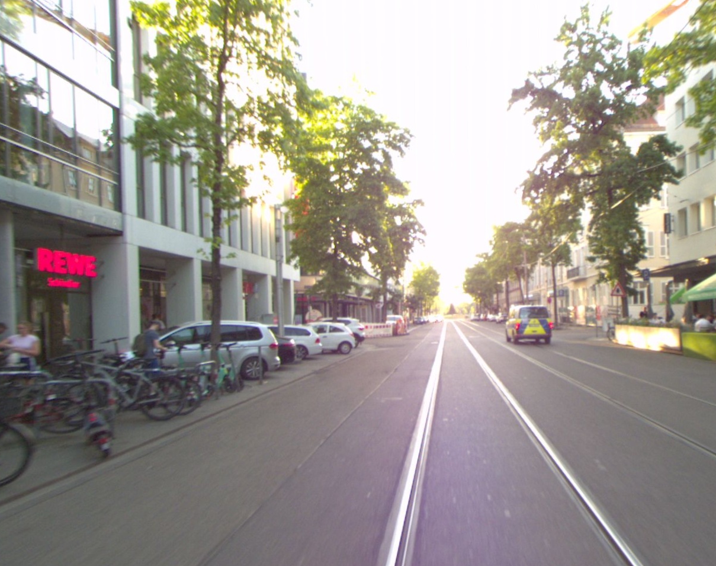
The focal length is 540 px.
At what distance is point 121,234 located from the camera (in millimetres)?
16550

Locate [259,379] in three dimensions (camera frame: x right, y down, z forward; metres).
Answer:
(-2.61, 2.71, 15.36)

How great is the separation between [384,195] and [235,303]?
28.1 feet

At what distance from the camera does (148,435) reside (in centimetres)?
919

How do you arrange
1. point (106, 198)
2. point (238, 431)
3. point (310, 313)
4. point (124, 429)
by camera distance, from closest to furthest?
point (238, 431), point (124, 429), point (106, 198), point (310, 313)

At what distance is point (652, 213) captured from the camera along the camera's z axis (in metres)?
41.1

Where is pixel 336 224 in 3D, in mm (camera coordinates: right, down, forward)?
(-815, -2621, 25860)

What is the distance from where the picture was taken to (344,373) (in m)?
17.0

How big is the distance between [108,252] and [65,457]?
9.77m

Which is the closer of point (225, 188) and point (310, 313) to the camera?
point (225, 188)

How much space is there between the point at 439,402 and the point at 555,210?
71.1 feet

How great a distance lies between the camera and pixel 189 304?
2048 centimetres

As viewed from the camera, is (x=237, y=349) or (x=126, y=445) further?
(x=237, y=349)

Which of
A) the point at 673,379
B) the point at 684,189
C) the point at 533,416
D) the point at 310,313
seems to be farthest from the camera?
the point at 310,313

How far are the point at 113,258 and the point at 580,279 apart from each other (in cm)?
4671

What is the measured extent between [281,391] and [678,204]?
26.4 meters

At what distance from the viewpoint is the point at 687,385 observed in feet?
35.1

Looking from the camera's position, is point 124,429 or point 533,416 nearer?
point 533,416

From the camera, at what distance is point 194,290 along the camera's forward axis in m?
20.5

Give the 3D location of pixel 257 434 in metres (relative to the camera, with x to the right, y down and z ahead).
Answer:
(-1.50, 2.36, 8.56)

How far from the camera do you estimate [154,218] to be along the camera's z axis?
1809 cm

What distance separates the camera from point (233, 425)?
9535 mm

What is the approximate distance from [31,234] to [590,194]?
24087 mm
